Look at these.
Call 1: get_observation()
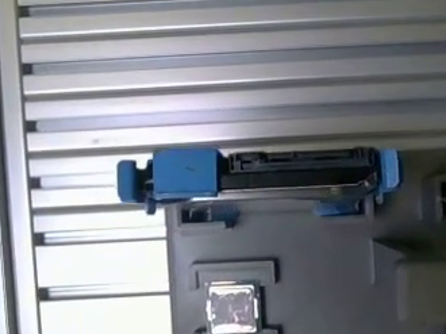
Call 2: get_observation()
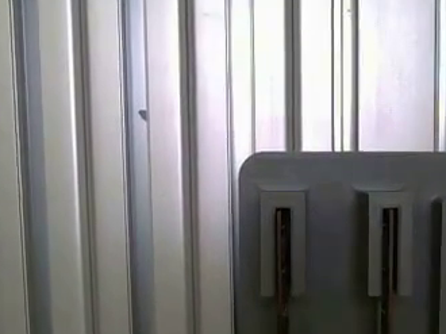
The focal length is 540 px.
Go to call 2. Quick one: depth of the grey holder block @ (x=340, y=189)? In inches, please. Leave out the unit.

8

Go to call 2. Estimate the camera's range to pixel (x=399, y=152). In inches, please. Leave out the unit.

8

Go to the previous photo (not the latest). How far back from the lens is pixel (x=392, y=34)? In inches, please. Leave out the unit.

15

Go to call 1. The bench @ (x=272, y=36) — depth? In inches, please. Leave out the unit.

15

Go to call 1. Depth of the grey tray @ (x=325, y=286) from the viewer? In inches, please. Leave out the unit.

14

